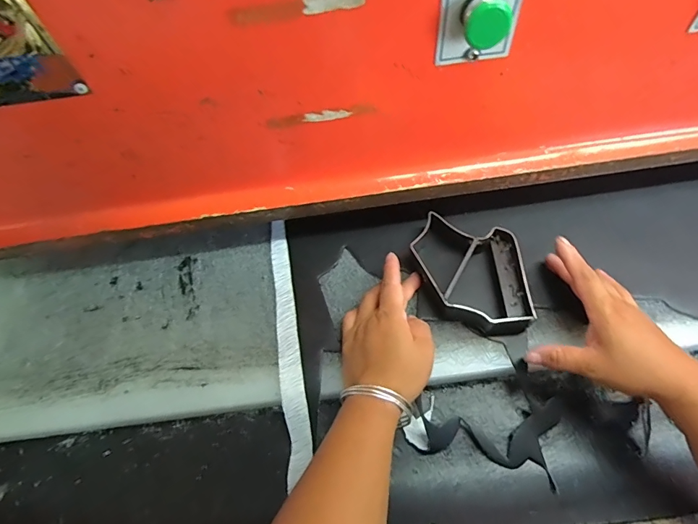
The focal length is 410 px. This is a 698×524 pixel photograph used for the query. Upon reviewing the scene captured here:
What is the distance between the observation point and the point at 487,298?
0.432 meters

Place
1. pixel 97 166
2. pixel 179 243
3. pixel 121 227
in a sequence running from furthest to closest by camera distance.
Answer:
pixel 179 243 > pixel 121 227 > pixel 97 166

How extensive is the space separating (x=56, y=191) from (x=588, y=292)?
50.7 centimetres

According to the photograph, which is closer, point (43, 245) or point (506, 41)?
point (506, 41)

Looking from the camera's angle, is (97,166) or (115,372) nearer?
(97,166)

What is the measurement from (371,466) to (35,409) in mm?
358

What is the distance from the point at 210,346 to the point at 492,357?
0.951 feet

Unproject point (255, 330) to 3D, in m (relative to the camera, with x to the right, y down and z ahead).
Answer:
(-0.098, 0.072, 0.440)

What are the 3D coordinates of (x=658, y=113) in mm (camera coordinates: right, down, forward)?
(325, -155, 413)

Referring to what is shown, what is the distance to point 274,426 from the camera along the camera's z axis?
0.424 meters

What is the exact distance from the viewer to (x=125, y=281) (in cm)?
48.2

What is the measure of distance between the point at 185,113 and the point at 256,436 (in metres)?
0.308

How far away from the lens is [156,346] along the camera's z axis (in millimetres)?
441

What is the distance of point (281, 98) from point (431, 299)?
0.248 meters

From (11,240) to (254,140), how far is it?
28.0cm

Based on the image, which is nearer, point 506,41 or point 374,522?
point 374,522

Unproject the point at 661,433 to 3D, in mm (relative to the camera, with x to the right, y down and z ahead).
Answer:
(308, 168, 387)

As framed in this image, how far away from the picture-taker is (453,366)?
407mm

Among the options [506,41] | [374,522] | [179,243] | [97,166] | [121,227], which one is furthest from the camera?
[179,243]

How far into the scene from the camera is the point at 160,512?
1.435 ft

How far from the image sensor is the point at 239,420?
1.417ft

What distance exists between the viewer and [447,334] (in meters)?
0.422

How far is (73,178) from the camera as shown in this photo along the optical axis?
398mm
